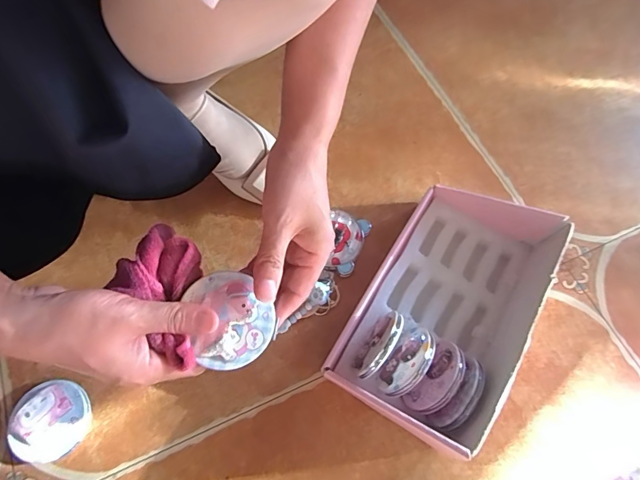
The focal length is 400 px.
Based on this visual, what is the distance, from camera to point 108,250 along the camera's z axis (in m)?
0.459

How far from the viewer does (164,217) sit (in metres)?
0.476

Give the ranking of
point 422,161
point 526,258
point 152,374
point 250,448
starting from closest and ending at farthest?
point 152,374 → point 250,448 → point 526,258 → point 422,161

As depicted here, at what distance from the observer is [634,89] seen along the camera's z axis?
57.0 cm

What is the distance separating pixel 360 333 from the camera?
1.313 ft

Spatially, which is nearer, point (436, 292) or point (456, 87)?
point (436, 292)

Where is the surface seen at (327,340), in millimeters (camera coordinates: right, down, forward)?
(8, 106, 425)

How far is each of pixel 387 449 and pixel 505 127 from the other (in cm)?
42.9

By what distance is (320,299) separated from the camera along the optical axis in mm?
421

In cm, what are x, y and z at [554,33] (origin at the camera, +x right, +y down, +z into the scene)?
(36.5, -32.2, 62.3)

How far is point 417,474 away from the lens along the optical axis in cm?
37.6

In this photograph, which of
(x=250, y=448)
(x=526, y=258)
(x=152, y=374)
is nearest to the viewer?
(x=152, y=374)

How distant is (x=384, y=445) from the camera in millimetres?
386

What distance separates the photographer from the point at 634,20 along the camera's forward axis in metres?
0.648

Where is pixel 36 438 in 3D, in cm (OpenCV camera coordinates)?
(-26.1, 18.2, 36.9)

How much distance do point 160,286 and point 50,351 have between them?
77 millimetres

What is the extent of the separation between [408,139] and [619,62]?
365 millimetres

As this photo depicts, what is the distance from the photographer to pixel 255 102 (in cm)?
55.1

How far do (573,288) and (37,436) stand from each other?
568mm

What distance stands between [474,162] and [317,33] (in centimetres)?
31.0

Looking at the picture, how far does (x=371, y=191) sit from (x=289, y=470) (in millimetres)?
318

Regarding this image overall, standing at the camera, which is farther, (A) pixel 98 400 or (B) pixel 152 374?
(A) pixel 98 400

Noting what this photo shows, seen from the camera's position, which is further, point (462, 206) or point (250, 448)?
point (462, 206)
